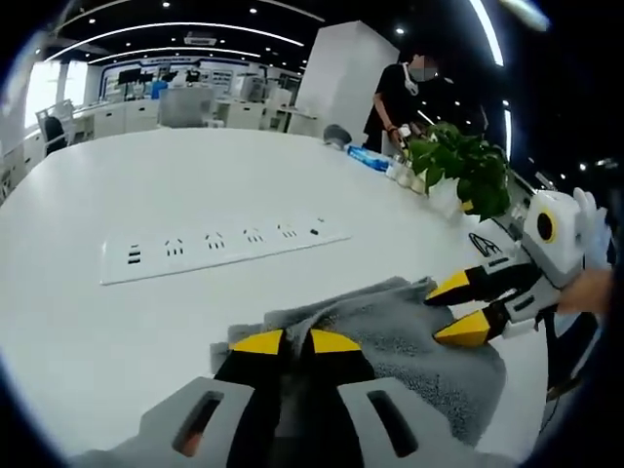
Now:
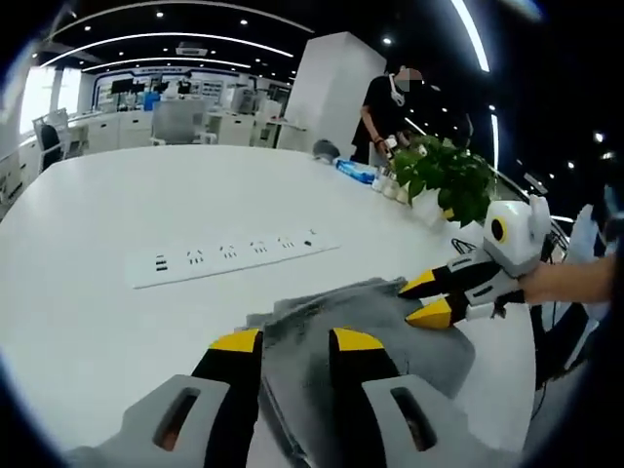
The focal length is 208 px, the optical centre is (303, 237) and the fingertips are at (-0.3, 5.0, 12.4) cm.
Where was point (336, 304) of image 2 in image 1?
[352, 315]
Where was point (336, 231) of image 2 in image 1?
[348, 220]
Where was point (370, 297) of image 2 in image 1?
[390, 306]
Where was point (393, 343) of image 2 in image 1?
[415, 362]
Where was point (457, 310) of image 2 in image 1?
[495, 326]
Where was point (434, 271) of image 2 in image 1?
[467, 272]
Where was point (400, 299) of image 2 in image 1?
[425, 307]
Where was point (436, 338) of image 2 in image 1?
[465, 358]
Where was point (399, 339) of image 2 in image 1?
[422, 358]
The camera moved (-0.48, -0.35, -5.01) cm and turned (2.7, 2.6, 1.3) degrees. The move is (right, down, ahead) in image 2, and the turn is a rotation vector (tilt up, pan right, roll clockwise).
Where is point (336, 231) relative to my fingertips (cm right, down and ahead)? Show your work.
Same point in image 1: (348, 220)
Lens distortion: small
With the camera's turn undone = (348, 220) rotated by (-2.7, -2.6, -1.3) degrees = (338, 229)
Shift in x = 338 − 336 = 2 px, too small to triangulate
Depth ≈ 37.4 cm
Right of the camera ≈ 6.1 cm
Down from the camera ≈ -1.1 cm
From the fingertips = (right, down, depth) − fingertips = (6.1, -1.1, 37.4) − (-0.3, 5.0, 12.4) = (6.4, -6.1, 25.0) cm
Would the fingertips close on that exact spot? no
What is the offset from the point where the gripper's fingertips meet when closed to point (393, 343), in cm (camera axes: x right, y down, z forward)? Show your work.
Same point in image 1: (415, 362)
Lens distortion: too large to triangulate
Depth ≈ 15.2 cm
Right of the camera ≈ 7.9 cm
Down from the camera ≈ 9.3 cm
From the fingertips = (right, down, depth) − fingertips = (7.9, 9.3, 15.2) − (-0.3, 5.0, 12.4) = (8.2, 4.3, 2.8) cm
Would the fingertips close on that exact spot? no
